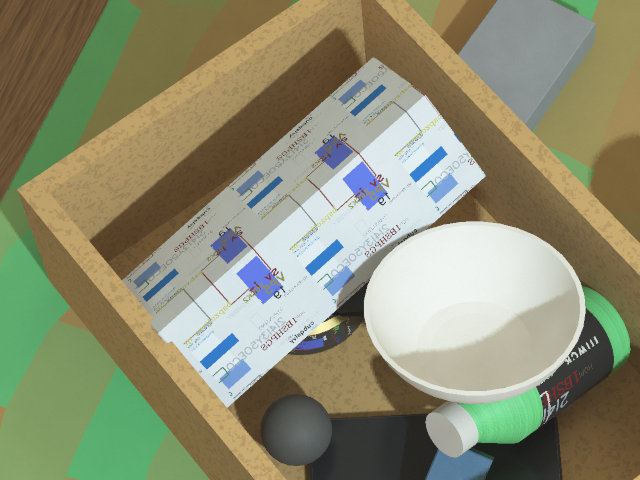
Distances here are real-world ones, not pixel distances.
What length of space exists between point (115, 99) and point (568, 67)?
0.300 m

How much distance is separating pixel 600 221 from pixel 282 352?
19.9 cm

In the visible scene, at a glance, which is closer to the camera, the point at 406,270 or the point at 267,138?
the point at 406,270

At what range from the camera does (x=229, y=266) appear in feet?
4.343

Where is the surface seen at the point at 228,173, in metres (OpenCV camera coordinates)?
(-0.059, -0.043, 1.501)

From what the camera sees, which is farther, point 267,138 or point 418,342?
point 267,138

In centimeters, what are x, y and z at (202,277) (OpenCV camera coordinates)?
(-6.7, 2.1, 133.2)

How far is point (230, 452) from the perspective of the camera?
1.294 meters

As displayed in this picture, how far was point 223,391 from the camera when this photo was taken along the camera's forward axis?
1351 millimetres

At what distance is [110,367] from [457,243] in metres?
0.242

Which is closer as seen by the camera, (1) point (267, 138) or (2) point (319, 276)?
(2) point (319, 276)

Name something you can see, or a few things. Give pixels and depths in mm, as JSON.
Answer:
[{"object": "ball", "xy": [296, 430], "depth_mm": 1369}]

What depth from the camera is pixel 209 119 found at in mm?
1435

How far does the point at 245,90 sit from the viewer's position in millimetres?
1437

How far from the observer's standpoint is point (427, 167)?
134.9 centimetres

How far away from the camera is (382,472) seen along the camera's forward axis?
4.578ft

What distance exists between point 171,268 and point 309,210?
9.2cm

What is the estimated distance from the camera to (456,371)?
1339 mm
